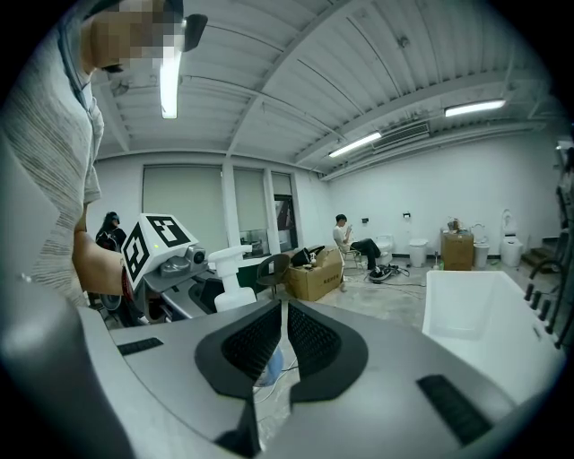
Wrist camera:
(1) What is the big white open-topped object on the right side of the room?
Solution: It looks like a white bathtub.
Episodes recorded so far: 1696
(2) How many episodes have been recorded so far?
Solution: 1696 episodes
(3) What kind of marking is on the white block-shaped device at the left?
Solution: It has black-and-white square fiducial-style markers on its faces.
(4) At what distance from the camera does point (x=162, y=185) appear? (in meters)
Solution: It's 2.02 metres away.
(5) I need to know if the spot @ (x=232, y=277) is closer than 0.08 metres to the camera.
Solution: no
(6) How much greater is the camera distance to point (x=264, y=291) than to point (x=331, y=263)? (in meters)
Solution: by 0.33 metres
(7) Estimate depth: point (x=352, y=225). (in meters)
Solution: About 3.83 metres from the camera.
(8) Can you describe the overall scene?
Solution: This is a wide fisheye view of a bright room with white walls, a metal ceiling and long strip lights. A person stands close to the camera on the left, and another person sits farther back near a cardboard box. White bathroom fixtures are placed along the far wall and on the right.
